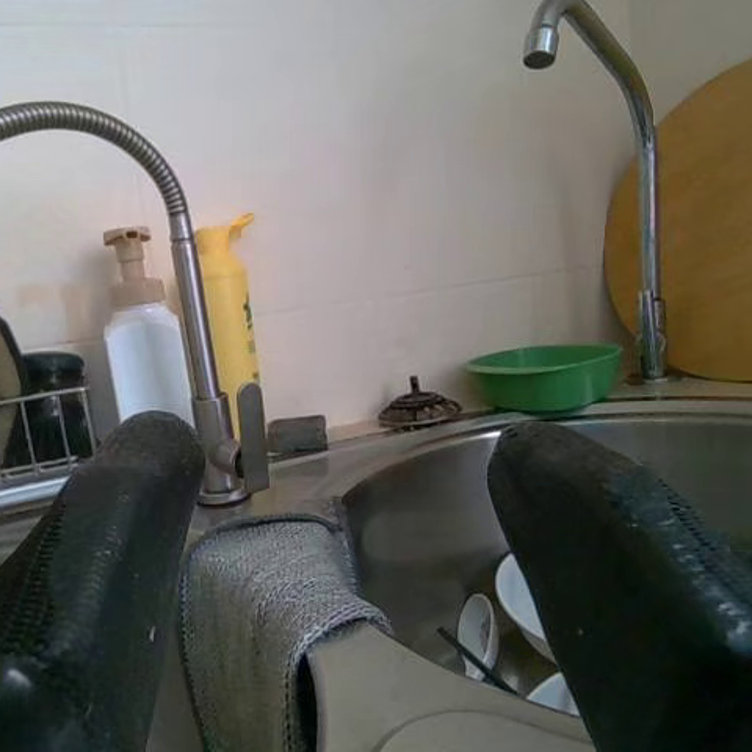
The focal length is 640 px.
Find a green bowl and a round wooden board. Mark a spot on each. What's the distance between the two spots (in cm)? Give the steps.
Green bowl: pixel (556, 376), depth ≈ 53.8 cm
Round wooden board: pixel (733, 140), depth ≈ 58.5 cm
Offset across the image ≈ 28.3 cm
Depth offset = 58.5 - 53.8 = 4.7 cm
Distance = √(offset across the image² + depth offset²) = √(28.3² + 4.7²) = 28.7 cm
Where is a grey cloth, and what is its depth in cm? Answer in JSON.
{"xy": [267, 583], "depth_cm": 31.3}
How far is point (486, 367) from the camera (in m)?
0.584
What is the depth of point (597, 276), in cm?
70.8
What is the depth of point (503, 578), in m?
0.504
